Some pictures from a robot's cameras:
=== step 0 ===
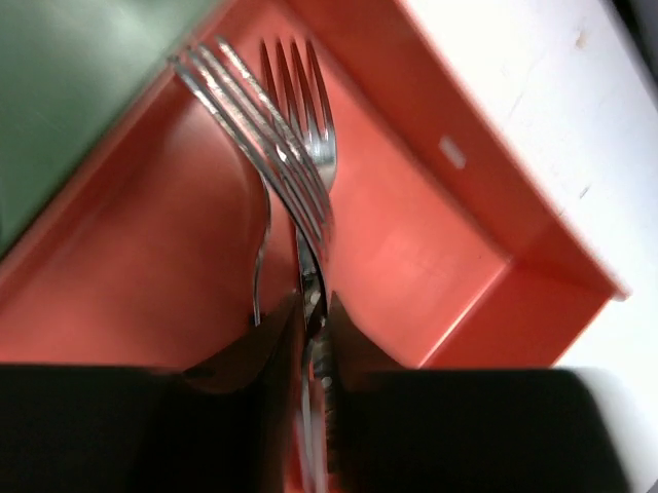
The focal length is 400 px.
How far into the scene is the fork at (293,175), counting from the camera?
6.1 inches.
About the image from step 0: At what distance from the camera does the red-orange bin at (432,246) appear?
8.4 inches.
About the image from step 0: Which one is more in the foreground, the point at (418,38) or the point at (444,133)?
The point at (418,38).
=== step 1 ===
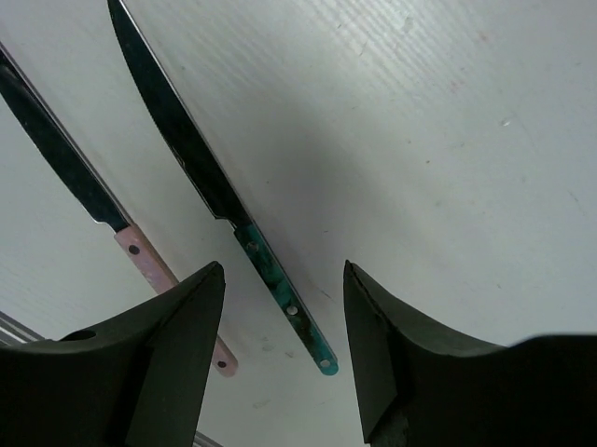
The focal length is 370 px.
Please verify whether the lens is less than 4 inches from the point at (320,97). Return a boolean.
False
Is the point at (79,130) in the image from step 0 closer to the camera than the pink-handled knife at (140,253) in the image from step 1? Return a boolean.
True
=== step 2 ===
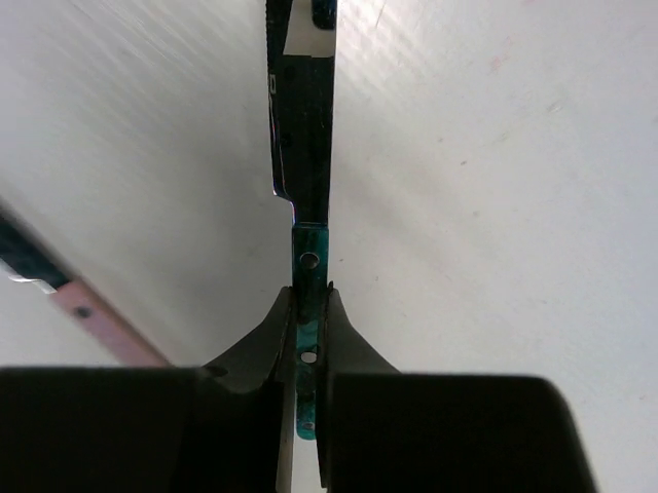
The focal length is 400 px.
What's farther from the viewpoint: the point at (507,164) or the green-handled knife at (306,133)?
The point at (507,164).
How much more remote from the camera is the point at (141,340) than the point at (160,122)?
1.5 inches.
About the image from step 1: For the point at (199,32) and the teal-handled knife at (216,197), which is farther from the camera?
The teal-handled knife at (216,197).
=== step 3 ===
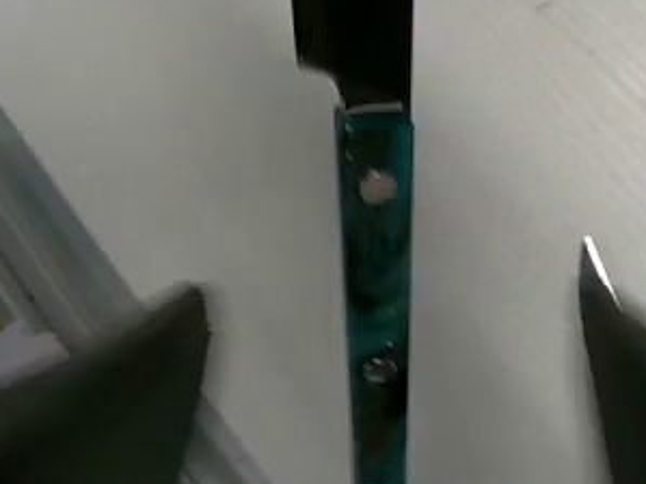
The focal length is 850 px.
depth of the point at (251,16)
14.1 inches.
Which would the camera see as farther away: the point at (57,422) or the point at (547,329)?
The point at (547,329).
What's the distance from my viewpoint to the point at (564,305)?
11.9 inches.
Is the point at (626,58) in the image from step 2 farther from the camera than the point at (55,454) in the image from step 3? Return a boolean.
True
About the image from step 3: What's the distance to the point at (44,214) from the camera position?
15.4 inches.
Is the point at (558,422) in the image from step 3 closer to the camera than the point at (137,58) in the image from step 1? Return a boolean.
False
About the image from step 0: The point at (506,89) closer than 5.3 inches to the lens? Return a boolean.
False
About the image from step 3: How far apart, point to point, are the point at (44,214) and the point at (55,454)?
12.7 inches.
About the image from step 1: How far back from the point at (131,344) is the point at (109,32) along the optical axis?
3.6 inches.
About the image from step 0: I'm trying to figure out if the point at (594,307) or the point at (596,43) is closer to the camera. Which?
The point at (594,307).
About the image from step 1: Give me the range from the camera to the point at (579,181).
7.2 inches.
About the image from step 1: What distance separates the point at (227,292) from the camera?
8.6 inches.
